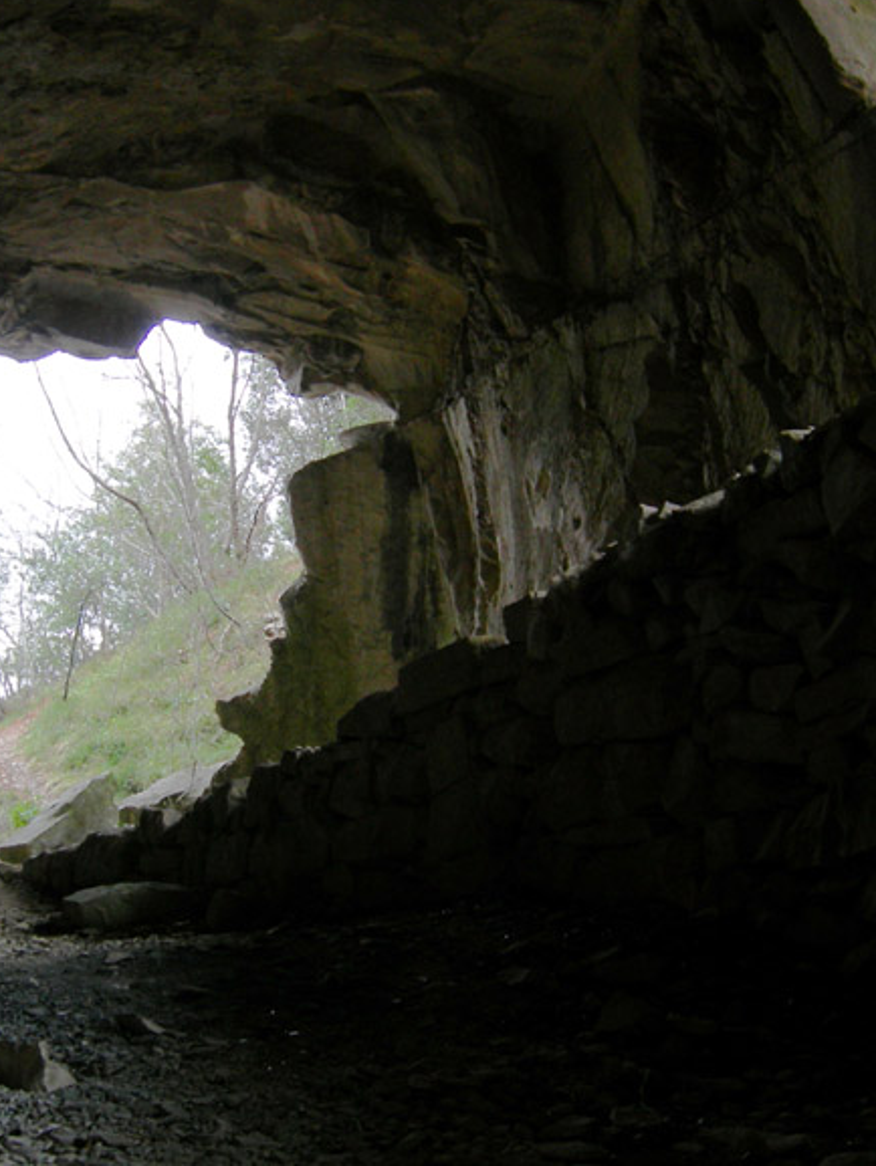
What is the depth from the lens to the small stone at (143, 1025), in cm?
322.1
